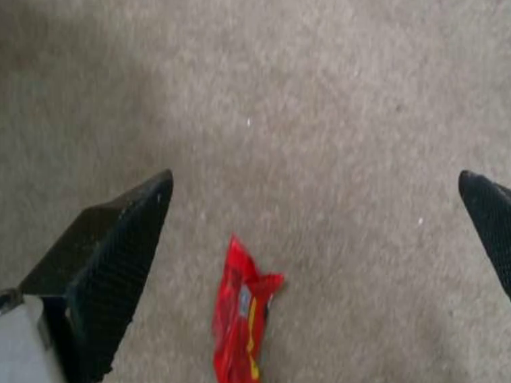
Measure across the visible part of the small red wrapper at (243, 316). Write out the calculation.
Actual size ≈ 3.2 cm
Edges: (214, 310), (266, 321)
Apparent size = √((266 − 214)² + (321 − 310)²) = 53 px
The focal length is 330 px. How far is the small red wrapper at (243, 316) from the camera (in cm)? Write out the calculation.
Distance from the camera = focal length × actual size / apparent size = 330 × 3.2 / 53 = 19.9 cm
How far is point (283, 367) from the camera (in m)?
0.196
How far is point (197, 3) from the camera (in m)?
0.329
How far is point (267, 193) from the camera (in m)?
0.246
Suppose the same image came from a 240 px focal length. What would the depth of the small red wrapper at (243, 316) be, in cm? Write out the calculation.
Distance from the camera = focal length × actual size / apparent size = 240 × 3.2 / 53 = 14.5 cm
